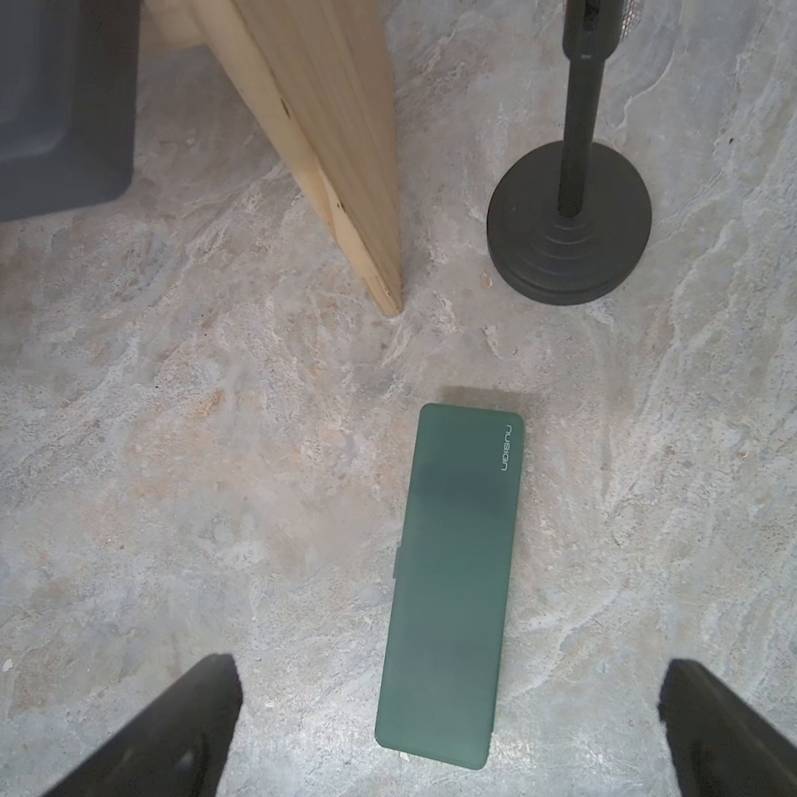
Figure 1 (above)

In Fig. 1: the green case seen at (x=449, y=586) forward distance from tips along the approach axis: 15cm
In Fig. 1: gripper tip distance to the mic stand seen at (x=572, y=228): 29cm
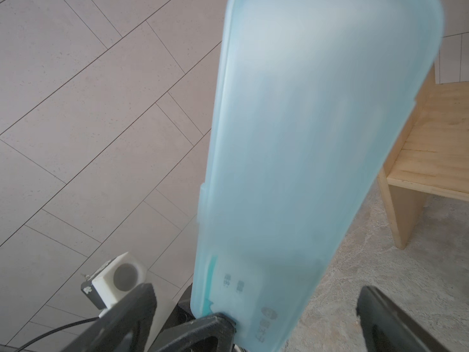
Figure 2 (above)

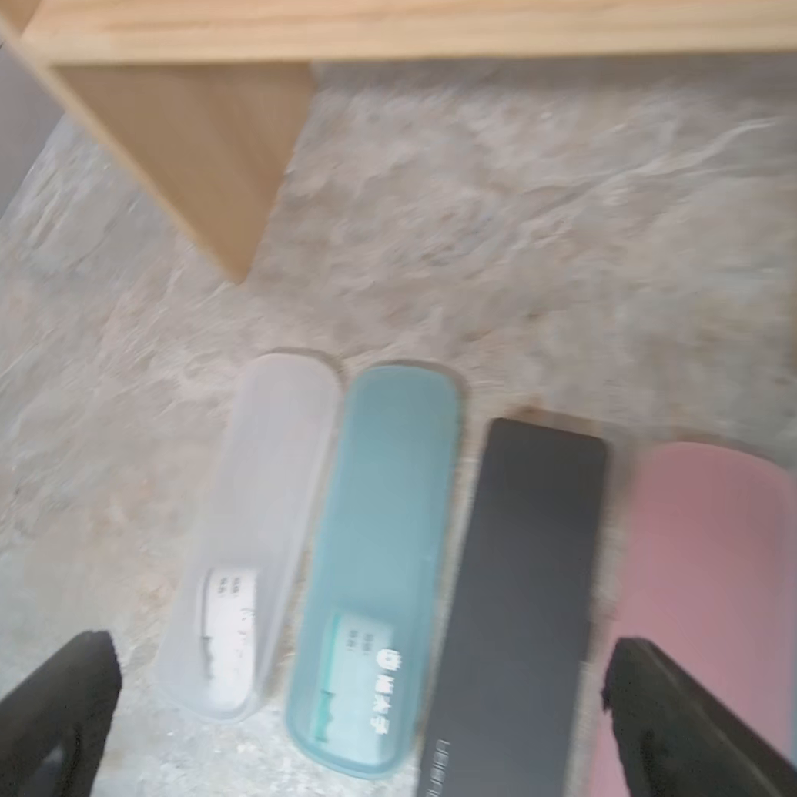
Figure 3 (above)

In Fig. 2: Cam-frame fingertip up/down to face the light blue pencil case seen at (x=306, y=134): up
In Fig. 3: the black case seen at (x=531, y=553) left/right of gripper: right
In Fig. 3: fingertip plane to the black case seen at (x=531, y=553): 15cm
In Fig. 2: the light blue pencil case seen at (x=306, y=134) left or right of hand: right
